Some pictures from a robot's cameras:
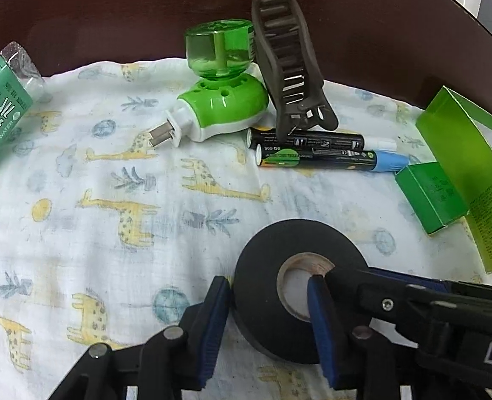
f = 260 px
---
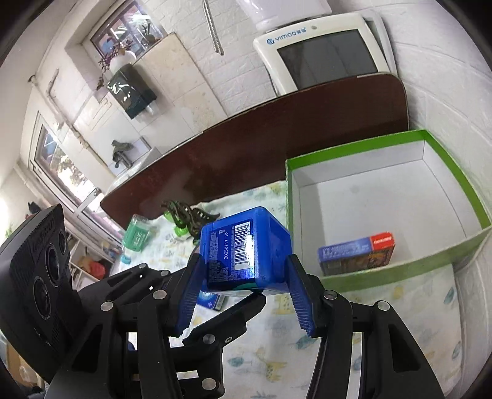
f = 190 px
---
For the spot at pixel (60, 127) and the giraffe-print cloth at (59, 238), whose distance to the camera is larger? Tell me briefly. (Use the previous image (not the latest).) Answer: The spot at pixel (60, 127), by depth.
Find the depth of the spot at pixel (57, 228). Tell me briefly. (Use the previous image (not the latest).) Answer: The spot at pixel (57, 228) sits about 127 mm away.
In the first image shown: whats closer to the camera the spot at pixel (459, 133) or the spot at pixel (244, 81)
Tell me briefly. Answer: The spot at pixel (244, 81) sits closer.
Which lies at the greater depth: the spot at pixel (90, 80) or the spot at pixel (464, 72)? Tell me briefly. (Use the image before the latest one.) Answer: The spot at pixel (464, 72) is more distant.
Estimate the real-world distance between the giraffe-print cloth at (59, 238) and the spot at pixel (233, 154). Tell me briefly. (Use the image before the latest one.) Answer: They're about 127 mm apart.
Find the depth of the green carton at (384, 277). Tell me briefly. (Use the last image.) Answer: About 149 mm from the camera.
